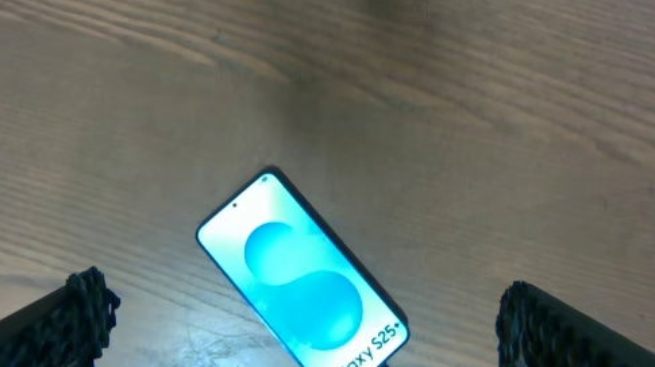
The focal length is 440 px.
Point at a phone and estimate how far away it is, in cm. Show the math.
Pixel: (326, 309)
Opposite edges: (261, 319), (345, 247)
Size in pixels = sqrt((345 - 261)^2 + (319 - 247)^2) = 111 px
Real size: about 7.8 cm
Distance from the camera = focal length * real size / size in pixels = 440 * 7.8 / 111 = 30.9 cm
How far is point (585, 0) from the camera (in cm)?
35.5
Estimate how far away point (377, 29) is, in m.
0.348
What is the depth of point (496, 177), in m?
0.332
